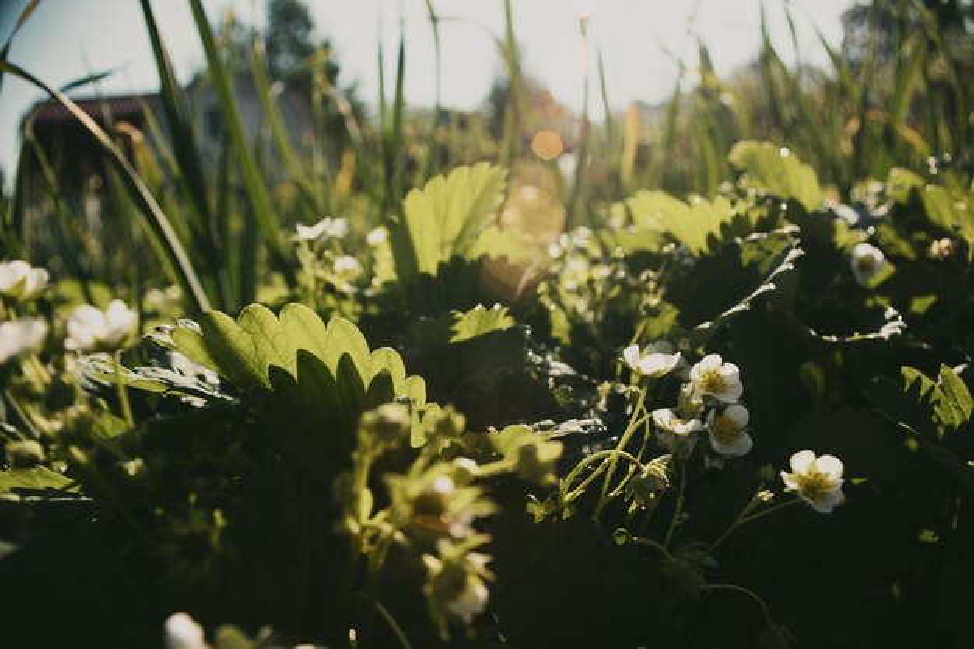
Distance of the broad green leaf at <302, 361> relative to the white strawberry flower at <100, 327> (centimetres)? about 6.5 centimeters
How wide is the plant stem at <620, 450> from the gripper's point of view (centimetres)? about 0.2 centimeters
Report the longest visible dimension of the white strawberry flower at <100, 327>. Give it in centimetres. about 2.2 centimeters
